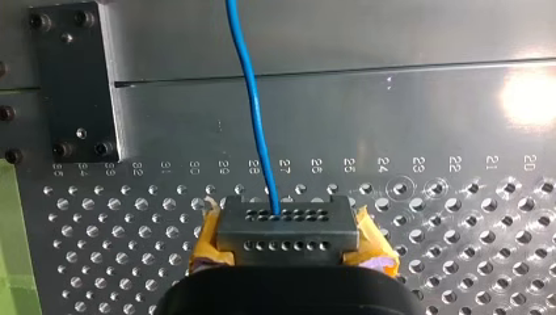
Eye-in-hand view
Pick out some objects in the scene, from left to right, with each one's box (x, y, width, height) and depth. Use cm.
1. green tape: [0, 160, 42, 155]; 30.5 cm
2. black metal plate: [29, 3, 90, 160]; 24.8 cm

